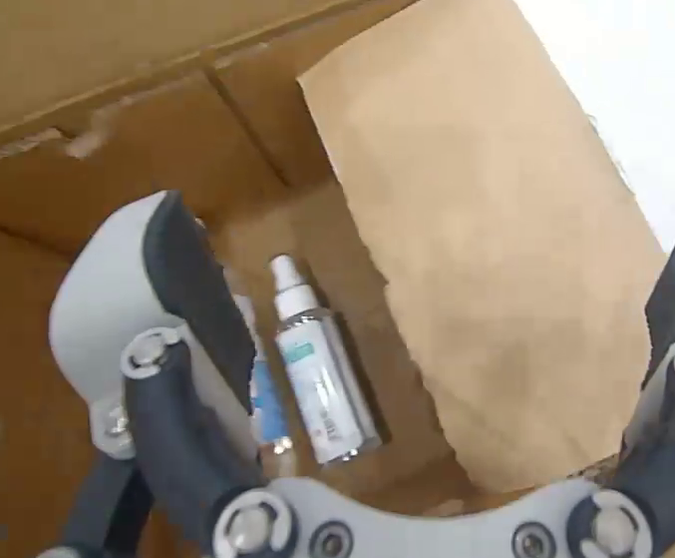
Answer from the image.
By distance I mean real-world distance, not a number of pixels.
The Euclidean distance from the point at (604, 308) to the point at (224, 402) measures sixteen centimetres.
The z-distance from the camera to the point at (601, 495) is six centimetres.
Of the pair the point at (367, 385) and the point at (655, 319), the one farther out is the point at (367, 385).
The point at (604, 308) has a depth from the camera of eighteen centimetres.
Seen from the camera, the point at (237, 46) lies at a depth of twenty-four centimetres.
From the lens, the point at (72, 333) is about nine centimetres away.
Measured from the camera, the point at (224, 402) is nine centimetres away.
